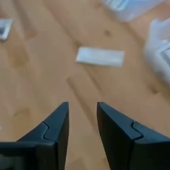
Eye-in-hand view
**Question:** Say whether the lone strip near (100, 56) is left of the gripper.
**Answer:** no

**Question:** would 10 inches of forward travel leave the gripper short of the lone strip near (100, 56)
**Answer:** no

